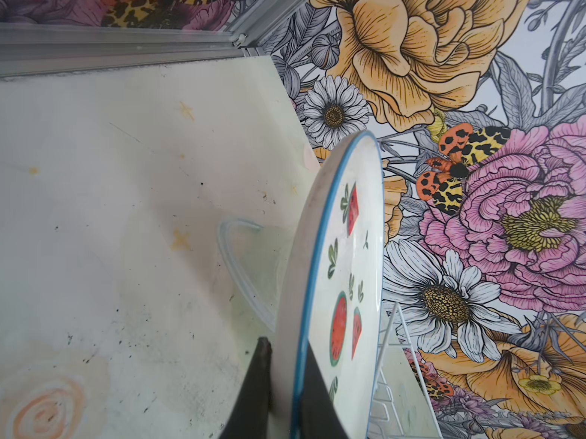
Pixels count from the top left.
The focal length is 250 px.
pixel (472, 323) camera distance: 22.7 in
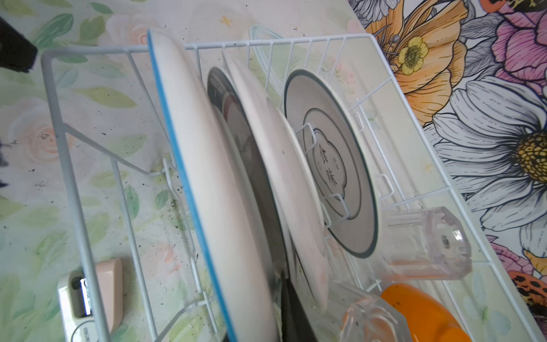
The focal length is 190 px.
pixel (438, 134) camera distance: 16.5 in
